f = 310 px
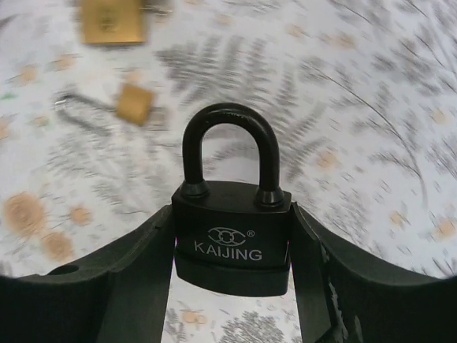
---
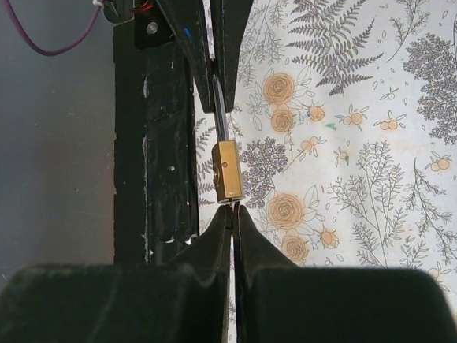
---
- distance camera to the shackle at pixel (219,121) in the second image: 150 mm
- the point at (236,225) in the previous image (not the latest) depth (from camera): 130 mm
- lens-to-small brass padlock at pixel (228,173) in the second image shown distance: 137 mm
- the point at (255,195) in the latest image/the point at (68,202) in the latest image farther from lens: the point at (68,202) in the latest image
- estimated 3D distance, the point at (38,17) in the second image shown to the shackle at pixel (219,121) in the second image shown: 605 mm
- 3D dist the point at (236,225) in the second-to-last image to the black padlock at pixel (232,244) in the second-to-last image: 10 mm
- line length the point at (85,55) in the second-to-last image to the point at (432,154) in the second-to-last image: 303 mm
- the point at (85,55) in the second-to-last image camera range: 266 mm
